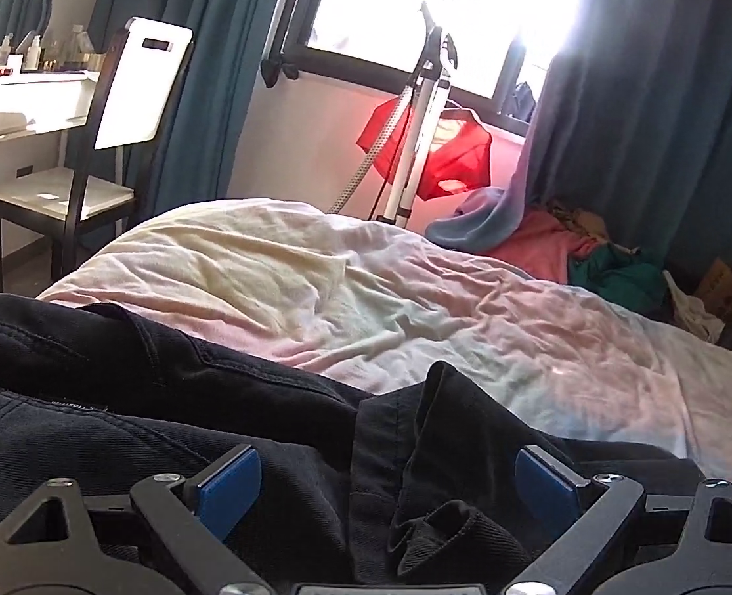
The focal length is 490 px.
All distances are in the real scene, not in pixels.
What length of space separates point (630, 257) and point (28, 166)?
2126 millimetres

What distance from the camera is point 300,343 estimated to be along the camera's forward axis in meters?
0.410

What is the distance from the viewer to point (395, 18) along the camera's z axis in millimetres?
1713

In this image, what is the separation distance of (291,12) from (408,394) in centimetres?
186.4

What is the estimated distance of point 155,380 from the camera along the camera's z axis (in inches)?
10.60

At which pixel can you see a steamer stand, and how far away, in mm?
(418, 127), 1202 mm

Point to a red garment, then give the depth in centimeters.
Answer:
[451,154], 142.2 centimeters

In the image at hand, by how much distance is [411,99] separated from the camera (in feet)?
4.089

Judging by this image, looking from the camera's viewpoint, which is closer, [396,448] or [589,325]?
[396,448]

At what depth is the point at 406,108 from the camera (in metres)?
1.260

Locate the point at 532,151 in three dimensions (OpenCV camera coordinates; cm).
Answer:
(52.3, -47.4, 146.3)

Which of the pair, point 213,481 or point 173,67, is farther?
point 173,67

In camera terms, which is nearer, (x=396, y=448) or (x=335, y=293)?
(x=396, y=448)

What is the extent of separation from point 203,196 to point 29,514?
6.054 feet

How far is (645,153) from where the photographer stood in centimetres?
161.8

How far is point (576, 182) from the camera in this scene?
1667 mm

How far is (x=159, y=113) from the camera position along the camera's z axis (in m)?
1.325

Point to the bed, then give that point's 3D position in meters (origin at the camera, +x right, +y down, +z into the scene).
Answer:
(385,298), at (0.022, 0.001, 0.544)

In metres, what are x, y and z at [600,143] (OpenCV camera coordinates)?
(0.856, -0.585, 1.613)

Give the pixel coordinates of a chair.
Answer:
[83, 167]

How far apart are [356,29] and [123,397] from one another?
1.861m
